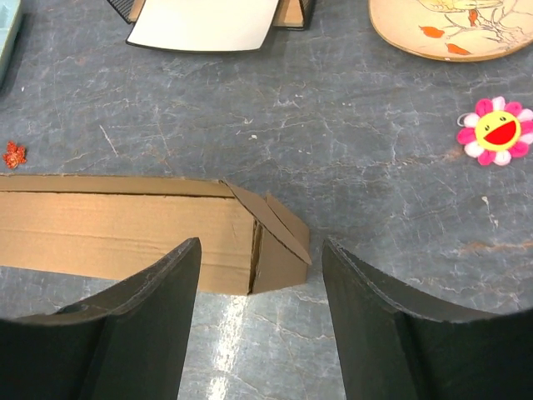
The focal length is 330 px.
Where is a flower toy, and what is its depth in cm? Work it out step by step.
Location: (496, 133)
Edges: (495, 98), (495, 162)
Size in the image = 162 - 98 = 64 px
Physical size ≈ 6.4 cm
Distance = focal length * physical size / size in the image = 330 * 6.4 / 64 = 33.0 cm
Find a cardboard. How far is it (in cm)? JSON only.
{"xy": [98, 227], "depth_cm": 23.1}
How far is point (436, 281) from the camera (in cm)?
32.5
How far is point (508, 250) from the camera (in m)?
0.313
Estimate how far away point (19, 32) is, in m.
0.600
